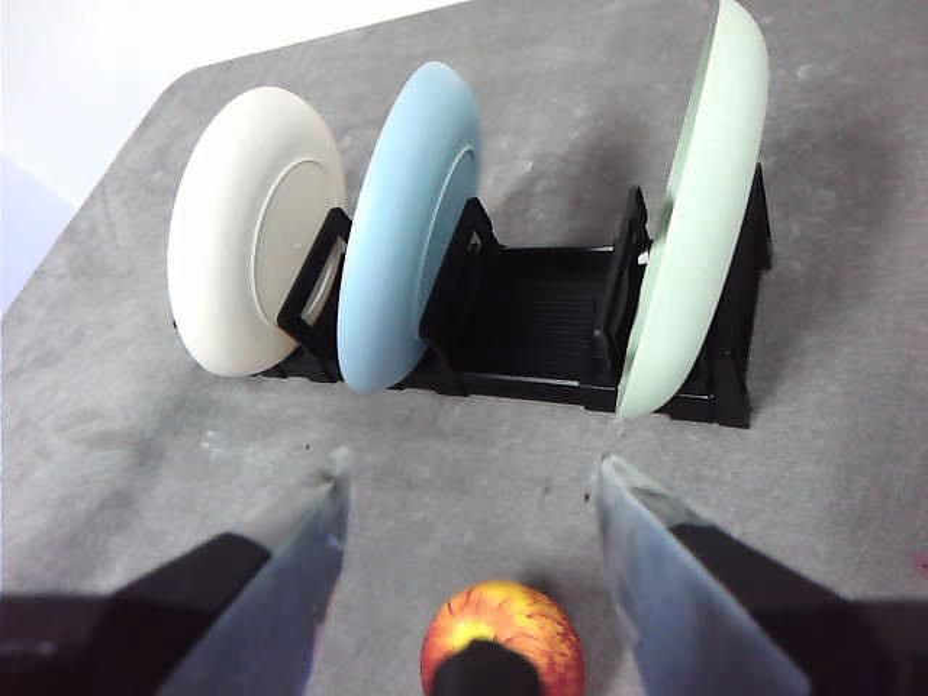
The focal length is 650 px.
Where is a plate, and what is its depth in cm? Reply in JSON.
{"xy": [263, 180], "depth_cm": 39.8}
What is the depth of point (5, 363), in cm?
72.6
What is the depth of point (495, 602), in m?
0.298
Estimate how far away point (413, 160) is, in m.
0.308
